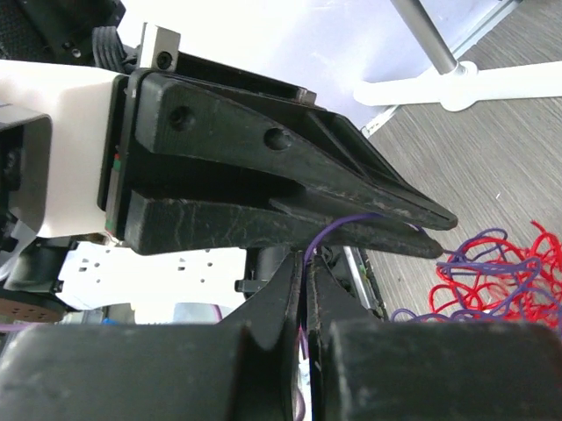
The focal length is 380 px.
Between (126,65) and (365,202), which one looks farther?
(126,65)

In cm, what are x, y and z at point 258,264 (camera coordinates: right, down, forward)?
(-2.2, 5.6, 39.5)

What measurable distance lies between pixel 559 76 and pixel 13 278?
580 millimetres

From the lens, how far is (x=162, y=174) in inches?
5.24

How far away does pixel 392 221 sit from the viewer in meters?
0.157

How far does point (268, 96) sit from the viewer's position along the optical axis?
0.491ft

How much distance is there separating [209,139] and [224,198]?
1.00 inches

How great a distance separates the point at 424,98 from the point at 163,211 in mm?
461

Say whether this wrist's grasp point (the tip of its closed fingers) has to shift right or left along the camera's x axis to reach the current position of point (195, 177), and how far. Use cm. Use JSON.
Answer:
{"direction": "left", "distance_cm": 4.0}

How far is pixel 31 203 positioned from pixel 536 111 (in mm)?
443

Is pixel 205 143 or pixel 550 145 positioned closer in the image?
pixel 205 143

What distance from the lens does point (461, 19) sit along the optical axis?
0.545 metres

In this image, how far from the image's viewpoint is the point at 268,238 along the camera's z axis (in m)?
0.145

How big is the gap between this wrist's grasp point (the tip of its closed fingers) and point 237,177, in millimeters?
42

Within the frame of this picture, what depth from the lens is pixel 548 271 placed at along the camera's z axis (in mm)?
310

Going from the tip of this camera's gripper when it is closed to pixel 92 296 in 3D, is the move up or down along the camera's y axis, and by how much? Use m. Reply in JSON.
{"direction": "down", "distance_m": 0.069}

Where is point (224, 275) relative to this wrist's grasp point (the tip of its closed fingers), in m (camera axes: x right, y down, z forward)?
(-0.065, 0.046, 0.241)

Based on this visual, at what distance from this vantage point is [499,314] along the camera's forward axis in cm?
32.2

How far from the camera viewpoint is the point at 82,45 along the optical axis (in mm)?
167

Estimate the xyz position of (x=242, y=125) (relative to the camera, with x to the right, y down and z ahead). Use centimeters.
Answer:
(-1.2, -2.7, 12.5)

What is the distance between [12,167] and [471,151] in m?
0.434

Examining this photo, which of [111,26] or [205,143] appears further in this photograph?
[111,26]

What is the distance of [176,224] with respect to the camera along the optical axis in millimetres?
132

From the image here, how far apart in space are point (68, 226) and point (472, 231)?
0.369 metres

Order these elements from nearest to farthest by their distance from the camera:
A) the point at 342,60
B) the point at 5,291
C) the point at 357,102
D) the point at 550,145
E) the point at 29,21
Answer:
the point at 29,21 → the point at 550,145 → the point at 5,291 → the point at 342,60 → the point at 357,102

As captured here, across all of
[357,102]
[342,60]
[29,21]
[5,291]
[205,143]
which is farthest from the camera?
[357,102]

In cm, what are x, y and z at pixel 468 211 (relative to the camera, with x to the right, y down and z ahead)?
(20.3, 0.1, 39.5)
